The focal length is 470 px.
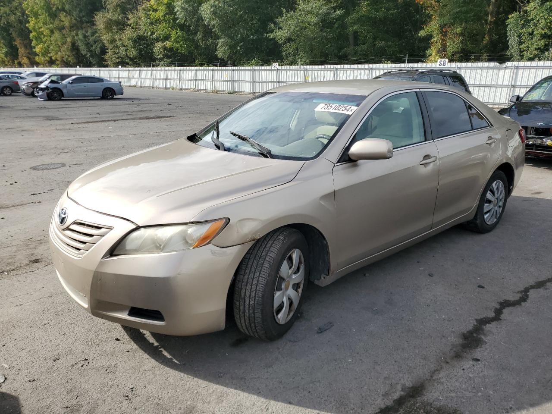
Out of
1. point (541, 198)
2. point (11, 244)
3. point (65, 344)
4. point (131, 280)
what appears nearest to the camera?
point (131, 280)

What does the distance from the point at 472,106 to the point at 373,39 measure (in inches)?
1648

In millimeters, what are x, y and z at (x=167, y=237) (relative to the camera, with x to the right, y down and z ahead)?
(-619, 176, 2709)

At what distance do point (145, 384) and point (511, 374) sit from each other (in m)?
2.21

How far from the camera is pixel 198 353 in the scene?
10.2 feet

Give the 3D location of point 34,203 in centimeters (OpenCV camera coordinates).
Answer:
(-334, -5, 655)

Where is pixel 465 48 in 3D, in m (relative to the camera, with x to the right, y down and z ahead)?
(14.88, -12.41, 37.28)

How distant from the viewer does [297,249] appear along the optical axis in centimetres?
324

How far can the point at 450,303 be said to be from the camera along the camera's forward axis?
3.75 meters

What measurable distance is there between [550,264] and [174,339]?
356 centimetres

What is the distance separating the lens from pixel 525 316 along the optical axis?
3582mm

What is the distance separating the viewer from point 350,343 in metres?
3.22

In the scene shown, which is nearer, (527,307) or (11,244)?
(527,307)

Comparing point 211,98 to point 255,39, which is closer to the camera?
point 211,98

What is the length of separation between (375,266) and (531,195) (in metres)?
3.82

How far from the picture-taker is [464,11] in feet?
118

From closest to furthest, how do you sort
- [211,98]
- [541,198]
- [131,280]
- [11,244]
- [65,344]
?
[131,280] → [65,344] → [11,244] → [541,198] → [211,98]

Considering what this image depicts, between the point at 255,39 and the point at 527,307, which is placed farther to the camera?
the point at 255,39

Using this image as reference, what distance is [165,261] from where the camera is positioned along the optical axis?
2660mm

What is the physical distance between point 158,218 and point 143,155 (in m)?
1.36

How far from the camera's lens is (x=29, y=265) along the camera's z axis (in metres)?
4.43

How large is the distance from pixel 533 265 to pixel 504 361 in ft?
5.92

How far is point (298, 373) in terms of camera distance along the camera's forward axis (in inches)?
115
